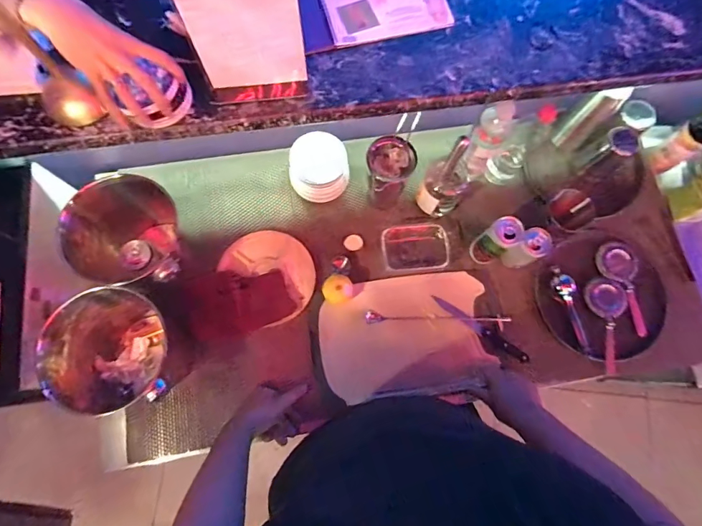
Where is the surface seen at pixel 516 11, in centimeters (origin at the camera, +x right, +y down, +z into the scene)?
(29.0, -44.0, 70.5)

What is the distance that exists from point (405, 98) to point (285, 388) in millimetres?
563

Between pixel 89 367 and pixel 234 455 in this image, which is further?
pixel 89 367

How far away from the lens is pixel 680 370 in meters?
0.926

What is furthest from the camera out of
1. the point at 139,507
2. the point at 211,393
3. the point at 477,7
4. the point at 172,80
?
the point at 139,507

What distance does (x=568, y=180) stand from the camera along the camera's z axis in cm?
97.6

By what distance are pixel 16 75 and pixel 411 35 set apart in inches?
24.14

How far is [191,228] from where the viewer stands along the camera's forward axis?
0.885m

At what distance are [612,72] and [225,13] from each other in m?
0.624

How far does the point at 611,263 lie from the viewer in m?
0.861

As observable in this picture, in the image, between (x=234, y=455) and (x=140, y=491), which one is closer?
(x=234, y=455)

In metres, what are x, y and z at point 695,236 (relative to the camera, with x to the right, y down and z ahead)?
(0.781, -0.059, 0.905)

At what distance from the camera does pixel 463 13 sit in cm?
69.2

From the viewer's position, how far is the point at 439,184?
77.8 centimetres

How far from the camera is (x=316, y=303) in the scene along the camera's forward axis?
831mm

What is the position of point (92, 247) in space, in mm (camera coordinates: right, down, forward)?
(-436, -26, 695)

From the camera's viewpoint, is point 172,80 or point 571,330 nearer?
point 172,80

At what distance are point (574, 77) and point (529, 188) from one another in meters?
0.284

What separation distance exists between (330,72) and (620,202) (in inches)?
29.14

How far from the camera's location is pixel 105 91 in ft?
1.834

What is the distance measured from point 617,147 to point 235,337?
0.877 m

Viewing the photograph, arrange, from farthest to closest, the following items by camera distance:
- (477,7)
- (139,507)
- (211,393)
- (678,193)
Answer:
(139,507), (678,193), (211,393), (477,7)

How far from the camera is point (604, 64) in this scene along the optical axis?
2.223ft
